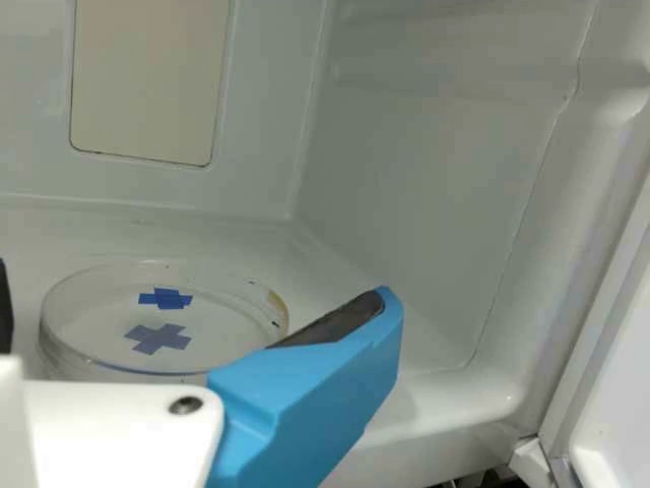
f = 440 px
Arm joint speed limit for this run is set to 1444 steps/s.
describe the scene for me The camera is looking into a white, box-like compartment with smooth walls and a beige panel on the back. A clear round dish with blue tape on it sits on the compartment floor. A white and blue gripper part reaches in at the bottom of the view.
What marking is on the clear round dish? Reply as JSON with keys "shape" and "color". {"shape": "cross", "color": "blue"}
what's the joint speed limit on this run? 1444 steps/s
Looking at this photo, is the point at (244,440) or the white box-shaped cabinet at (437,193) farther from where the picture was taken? white box-shaped cabinet at (437,193)
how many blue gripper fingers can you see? There is one blue gripper finger in view.
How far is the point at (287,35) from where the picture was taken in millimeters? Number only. 367
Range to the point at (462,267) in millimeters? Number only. 239
